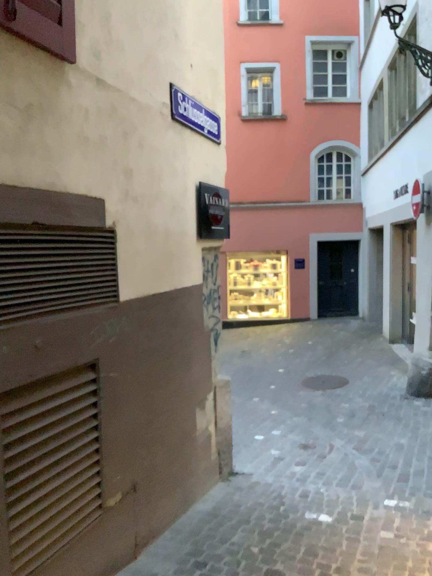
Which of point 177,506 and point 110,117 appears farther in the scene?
point 177,506

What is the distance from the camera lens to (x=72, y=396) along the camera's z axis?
2139mm

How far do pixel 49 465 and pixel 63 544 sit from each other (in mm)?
382

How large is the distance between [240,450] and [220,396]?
0.81 meters

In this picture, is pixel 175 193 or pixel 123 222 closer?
pixel 123 222

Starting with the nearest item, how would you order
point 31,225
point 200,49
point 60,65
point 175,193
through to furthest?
1. point 31,225
2. point 60,65
3. point 175,193
4. point 200,49

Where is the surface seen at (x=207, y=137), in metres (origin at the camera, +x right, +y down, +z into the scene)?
(-0.06, -1.08, 3.61)

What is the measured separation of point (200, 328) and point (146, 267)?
1.00 m

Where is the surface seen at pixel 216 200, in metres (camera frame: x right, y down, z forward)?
(0.01, -0.61, 3.65)

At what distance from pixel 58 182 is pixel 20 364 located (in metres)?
0.75

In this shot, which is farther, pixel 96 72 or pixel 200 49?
pixel 200 49

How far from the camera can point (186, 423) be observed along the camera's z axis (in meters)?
3.30

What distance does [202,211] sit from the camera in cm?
349

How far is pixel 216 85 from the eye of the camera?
376 centimetres

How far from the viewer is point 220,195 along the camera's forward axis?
372cm

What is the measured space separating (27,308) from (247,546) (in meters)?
1.92

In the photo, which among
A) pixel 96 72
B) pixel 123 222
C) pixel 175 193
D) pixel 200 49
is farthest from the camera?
pixel 200 49

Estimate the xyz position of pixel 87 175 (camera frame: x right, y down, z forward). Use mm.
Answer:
(-578, -482, 2195)

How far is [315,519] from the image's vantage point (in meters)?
3.20

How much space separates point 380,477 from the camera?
13.0 feet

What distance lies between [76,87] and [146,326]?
1.28 m

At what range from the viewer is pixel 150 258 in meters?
2.77

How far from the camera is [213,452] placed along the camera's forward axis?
3797 millimetres
